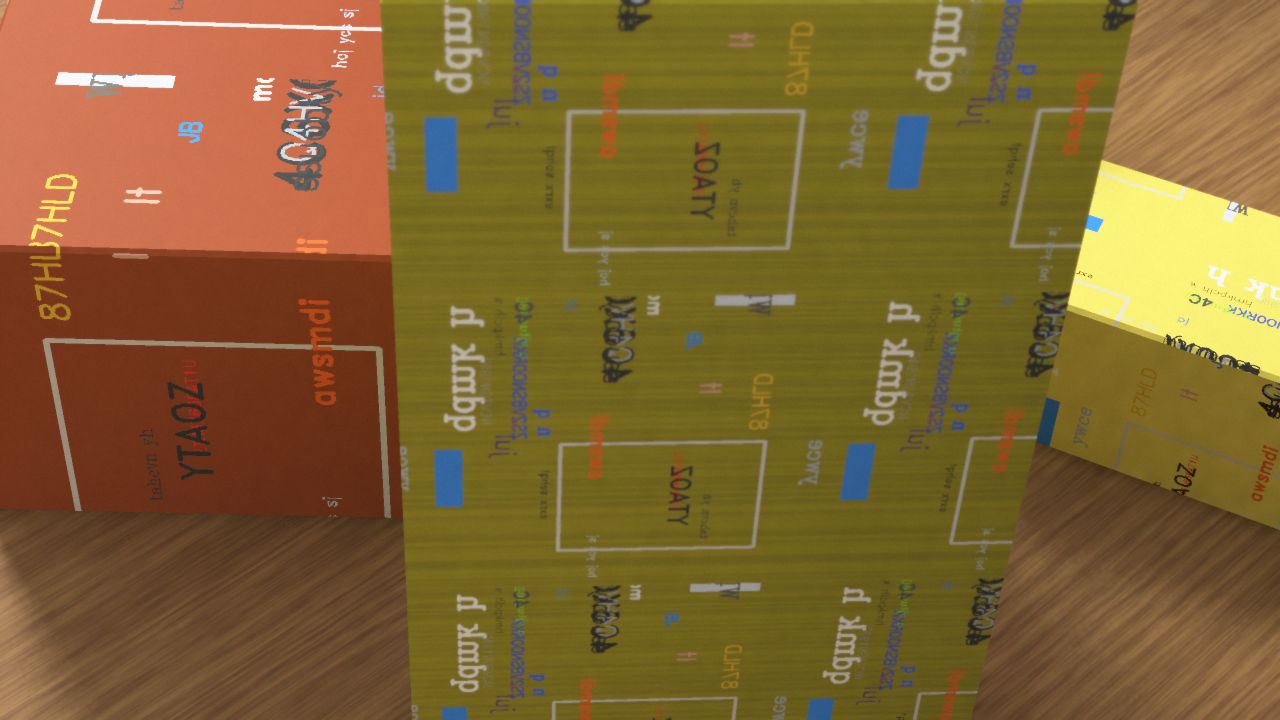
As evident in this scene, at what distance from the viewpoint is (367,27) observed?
0.416 meters

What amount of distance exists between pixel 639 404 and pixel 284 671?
123 millimetres

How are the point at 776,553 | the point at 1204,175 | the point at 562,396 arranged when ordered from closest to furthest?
1. the point at 562,396
2. the point at 776,553
3. the point at 1204,175

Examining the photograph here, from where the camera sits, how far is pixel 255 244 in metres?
0.372

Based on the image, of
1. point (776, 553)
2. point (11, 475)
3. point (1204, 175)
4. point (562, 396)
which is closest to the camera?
point (562, 396)

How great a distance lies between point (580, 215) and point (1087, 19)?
6.3 centimetres

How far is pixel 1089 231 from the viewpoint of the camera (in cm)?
42.6

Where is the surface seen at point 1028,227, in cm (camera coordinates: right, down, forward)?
(4.7, -1.6, 27.6)

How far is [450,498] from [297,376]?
0.306 feet

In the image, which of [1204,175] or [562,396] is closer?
[562,396]

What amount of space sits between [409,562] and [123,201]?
101 millimetres

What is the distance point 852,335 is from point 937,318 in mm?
11

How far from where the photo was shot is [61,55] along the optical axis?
15.99 inches

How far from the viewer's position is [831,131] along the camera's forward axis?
0.866 ft

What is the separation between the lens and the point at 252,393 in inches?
15.42

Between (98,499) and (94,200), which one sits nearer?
(94,200)

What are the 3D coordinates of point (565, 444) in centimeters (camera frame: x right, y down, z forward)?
(-1.0, 1.1, 29.7)

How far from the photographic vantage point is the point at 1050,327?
11.34 inches

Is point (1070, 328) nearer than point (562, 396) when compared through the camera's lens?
No

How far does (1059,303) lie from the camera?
28.5cm

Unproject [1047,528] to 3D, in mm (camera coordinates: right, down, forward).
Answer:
(75, 31, 420)

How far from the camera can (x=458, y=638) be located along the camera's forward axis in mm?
324

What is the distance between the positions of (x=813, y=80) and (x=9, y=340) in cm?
17.9
